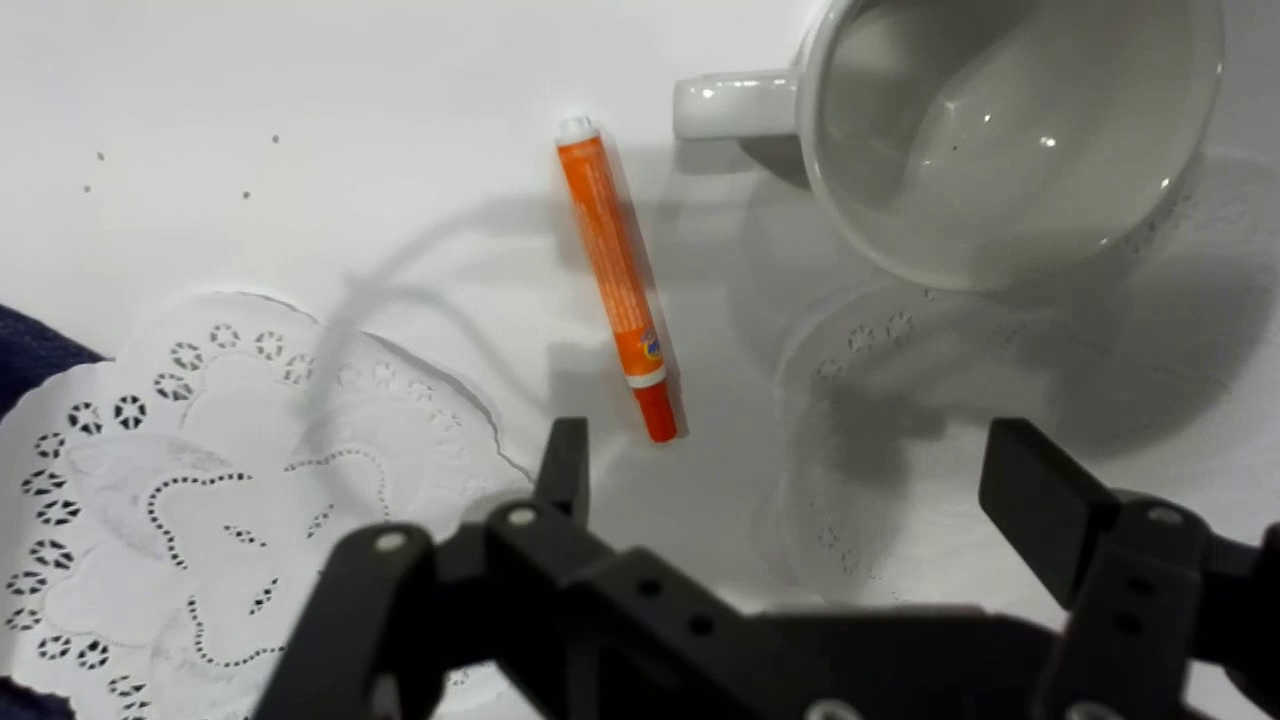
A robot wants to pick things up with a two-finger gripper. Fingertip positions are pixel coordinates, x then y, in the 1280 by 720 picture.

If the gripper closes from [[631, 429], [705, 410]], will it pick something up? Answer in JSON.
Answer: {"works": false, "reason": "off_balance"}

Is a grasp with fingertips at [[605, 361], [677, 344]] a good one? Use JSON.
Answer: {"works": true}

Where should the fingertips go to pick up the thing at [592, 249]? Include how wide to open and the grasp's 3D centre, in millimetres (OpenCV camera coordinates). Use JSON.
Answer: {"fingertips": [[594, 335], [674, 308]], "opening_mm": 34, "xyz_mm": [-5, -17, 294]}

